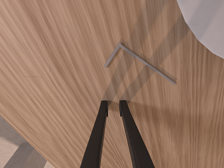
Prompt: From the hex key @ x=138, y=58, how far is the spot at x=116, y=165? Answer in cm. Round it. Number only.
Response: 23

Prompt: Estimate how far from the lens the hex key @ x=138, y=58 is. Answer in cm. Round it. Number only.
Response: 12

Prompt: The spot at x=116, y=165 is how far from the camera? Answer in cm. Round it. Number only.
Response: 24

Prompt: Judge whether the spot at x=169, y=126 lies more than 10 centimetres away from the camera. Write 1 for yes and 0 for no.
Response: 1

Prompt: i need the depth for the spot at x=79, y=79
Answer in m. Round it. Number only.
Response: 0.14

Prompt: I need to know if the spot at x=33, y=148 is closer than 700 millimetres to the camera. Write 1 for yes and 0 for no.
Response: 0

